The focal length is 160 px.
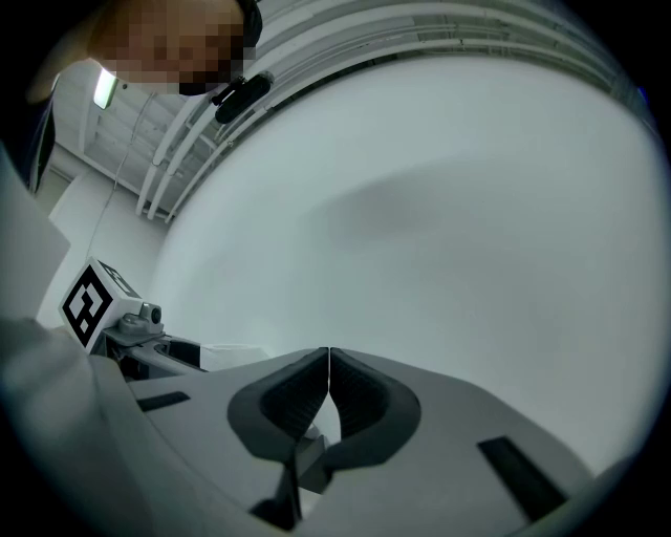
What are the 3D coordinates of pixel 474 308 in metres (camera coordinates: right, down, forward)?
(0.116, 0.034, 0.106)

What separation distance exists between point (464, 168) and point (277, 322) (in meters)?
0.305

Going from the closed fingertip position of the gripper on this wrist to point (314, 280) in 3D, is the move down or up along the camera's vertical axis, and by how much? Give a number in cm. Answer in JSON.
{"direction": "up", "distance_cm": 3.8}

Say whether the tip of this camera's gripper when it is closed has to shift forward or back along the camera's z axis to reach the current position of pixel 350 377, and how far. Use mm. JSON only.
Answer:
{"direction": "back", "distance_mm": 29}

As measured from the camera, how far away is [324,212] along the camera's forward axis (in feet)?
0.703

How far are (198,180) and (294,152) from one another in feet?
4.992

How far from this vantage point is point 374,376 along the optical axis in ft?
0.211

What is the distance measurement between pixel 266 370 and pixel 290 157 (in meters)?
0.427

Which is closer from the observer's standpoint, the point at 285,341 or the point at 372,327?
the point at 372,327

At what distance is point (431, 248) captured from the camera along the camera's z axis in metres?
0.138

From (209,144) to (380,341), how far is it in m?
1.661

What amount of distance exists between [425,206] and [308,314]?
0.176 meters

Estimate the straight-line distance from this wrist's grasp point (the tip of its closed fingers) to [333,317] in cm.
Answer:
5.2

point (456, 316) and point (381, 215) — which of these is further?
point (381, 215)

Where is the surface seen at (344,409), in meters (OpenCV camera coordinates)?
(0.005, 0.089, 0.080)

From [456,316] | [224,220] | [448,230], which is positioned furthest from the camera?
[224,220]

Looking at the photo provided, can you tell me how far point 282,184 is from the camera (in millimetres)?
299

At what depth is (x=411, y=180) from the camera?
172 millimetres

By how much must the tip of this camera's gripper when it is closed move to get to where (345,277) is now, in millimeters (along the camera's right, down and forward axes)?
(17, -43, 61)

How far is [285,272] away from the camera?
20.7cm

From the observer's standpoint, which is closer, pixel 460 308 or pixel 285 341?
pixel 460 308

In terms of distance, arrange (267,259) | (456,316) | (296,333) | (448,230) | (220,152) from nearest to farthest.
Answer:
(456,316), (448,230), (296,333), (267,259), (220,152)

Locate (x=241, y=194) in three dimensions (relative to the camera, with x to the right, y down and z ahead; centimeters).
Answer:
(-27.0, -21.0, 38.9)

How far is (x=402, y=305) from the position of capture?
0.440ft

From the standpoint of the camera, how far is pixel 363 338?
0.139 meters

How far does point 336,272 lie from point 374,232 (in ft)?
0.203

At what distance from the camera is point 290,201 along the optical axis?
259 millimetres
